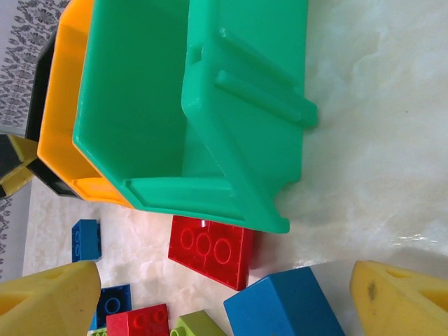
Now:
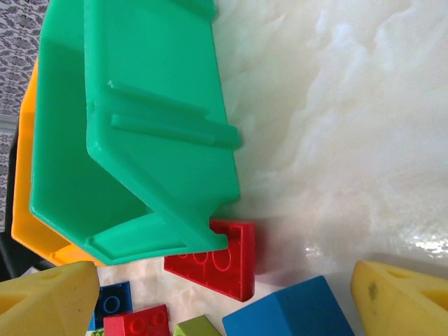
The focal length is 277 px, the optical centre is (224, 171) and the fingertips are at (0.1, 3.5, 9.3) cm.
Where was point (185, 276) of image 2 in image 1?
[188, 265]
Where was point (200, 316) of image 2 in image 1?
[199, 310]
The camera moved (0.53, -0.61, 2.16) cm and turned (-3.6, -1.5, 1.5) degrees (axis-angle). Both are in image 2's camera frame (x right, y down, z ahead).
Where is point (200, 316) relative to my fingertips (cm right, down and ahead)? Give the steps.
Match in image 1: (199, 310)
Lens distortion: small
With the camera's turn undone = (199, 310) rotated by (3.6, 1.5, -1.5) degrees = (210, 289)
Disparity in y = 289 − 316 = -27 px
Pixels from centre = 289 − 171 = 118 px
Depth = (focal length × move down − pixels from centre × move ahead) / disparity = (277 × (-0.61) − 118 × 2.16) / (-27) = (-168.97 − 254.88) / (-27) = -423.85 / (-27) = 15.7 cm
Right of the camera = (x − centre x) × depth / focal length = (200 − 224) × 15.7 / 277 = -1.4 cm
Down from the camera = (y − centre y) × depth / focal length = (316 − 171) × 15.7 / 277 = 8.2 cm
Offset = (right, down, depth) − fingertips = (-1.4, 8.2, 15.7) − (0.1, 3.5, 9.3) = (-1.5, 4.7, 6.4) cm
Between the fingers? no
